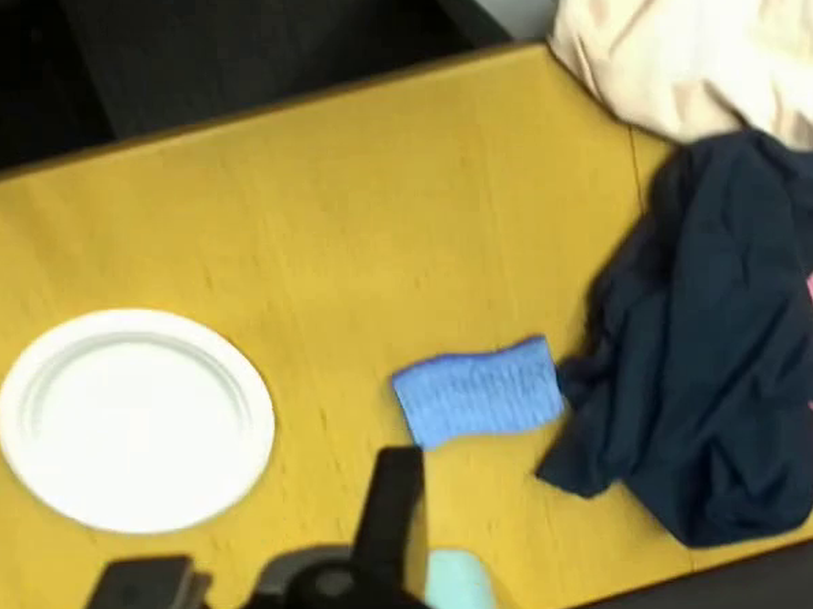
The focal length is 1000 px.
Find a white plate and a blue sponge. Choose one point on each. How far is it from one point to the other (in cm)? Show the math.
White plate: at (131, 407), depth ≈ 67.0 cm
Blue sponge: at (465, 393), depth ≈ 68.4 cm
Difference in the image plane ≈ 22.2 cm
Depth difference = 68.4 − 67.0 = 1.4 cm
Distance = √(difference in the image plane² + depth difference²) = √(22.2² + 1.4²) = 22.2 cm
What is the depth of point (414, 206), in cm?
64.3
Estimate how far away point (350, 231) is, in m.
0.64
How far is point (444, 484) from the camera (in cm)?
74.2
